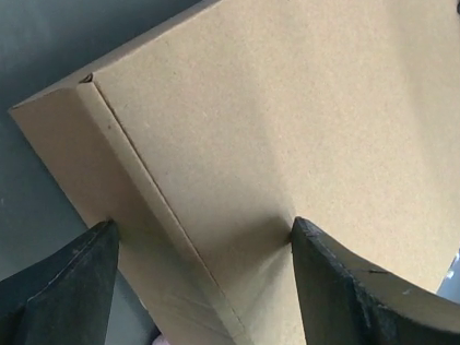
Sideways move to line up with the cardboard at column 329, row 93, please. right 4.8 cm
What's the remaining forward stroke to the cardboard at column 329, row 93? 5.1 cm
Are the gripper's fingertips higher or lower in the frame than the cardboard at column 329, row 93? lower
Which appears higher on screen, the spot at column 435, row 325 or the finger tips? the finger tips
